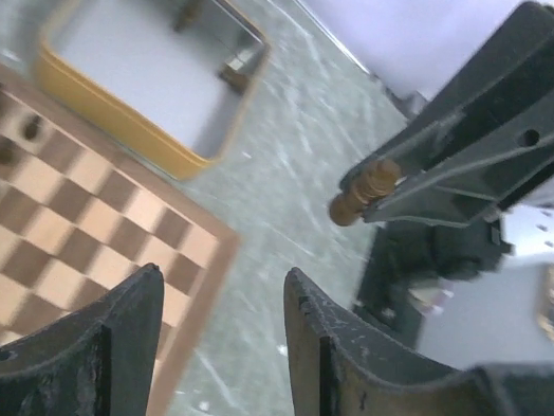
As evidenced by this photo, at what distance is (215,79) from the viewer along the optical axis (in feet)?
1.689

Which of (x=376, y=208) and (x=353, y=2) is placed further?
(x=353, y=2)

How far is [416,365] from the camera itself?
0.238ft

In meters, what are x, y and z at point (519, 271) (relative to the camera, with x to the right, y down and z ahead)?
(0.421, 0.111, 0.825)

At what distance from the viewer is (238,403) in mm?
440

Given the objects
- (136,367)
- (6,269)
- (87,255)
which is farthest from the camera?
(87,255)

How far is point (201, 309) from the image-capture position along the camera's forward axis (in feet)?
1.353

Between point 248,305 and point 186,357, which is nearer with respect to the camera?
point 186,357

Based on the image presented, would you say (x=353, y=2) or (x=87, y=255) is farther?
(x=353, y=2)

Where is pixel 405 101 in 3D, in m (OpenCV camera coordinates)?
(0.208, -0.174, 0.767)

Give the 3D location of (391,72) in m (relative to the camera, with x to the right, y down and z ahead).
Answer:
(0.181, -0.216, 0.749)

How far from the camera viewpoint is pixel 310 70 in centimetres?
62.0

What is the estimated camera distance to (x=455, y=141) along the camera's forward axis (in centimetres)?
25.3

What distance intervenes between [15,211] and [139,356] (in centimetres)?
27.8

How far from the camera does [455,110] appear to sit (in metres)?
0.232

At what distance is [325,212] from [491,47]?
0.356 m

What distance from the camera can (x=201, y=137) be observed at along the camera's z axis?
1.590 feet

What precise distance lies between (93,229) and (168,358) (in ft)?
0.417

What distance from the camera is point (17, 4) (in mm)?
398

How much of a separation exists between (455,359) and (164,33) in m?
0.573

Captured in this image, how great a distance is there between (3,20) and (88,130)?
126mm

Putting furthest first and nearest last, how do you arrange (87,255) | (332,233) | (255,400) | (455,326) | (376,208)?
(455,326)
(332,233)
(255,400)
(87,255)
(376,208)
